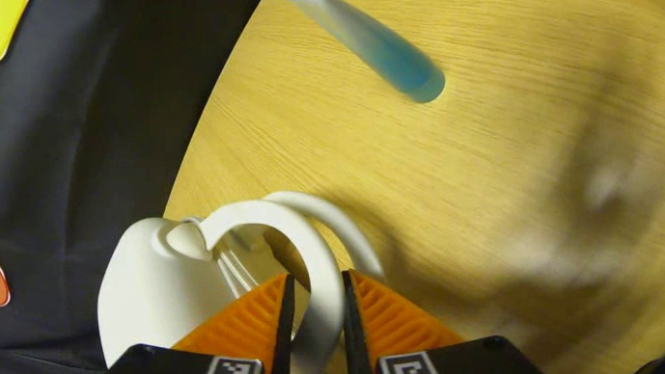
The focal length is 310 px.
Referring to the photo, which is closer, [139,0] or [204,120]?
[139,0]

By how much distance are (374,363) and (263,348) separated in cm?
3.2

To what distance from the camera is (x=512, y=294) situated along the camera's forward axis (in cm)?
13.7

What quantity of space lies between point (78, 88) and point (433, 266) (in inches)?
18.52

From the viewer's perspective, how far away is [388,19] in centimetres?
22.2

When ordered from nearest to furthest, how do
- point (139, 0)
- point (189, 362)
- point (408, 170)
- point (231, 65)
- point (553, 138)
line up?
point (189, 362)
point (553, 138)
point (408, 170)
point (139, 0)
point (231, 65)

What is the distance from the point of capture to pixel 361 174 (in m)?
0.220

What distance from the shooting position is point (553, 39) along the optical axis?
0.130 metres

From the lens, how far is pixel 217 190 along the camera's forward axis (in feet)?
1.175

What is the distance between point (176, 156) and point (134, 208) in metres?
0.129

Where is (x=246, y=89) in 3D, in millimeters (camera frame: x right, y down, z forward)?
(-109, -139, 358)

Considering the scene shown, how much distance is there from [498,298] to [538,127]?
0.109m

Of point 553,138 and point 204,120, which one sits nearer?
point 553,138

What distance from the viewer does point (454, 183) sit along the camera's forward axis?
17.2 cm

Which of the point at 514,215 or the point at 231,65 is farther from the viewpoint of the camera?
the point at 231,65

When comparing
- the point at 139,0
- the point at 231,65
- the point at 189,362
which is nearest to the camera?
the point at 189,362

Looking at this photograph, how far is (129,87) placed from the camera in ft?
1.117

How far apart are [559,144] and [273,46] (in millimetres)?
332

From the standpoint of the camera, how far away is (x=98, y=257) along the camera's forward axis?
0.429m

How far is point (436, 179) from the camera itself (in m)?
0.180

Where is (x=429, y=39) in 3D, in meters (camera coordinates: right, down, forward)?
(0.074, -0.122, 0.194)

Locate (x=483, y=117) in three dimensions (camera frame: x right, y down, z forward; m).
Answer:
(0.091, -0.045, 0.164)

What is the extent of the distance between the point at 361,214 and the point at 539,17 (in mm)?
199
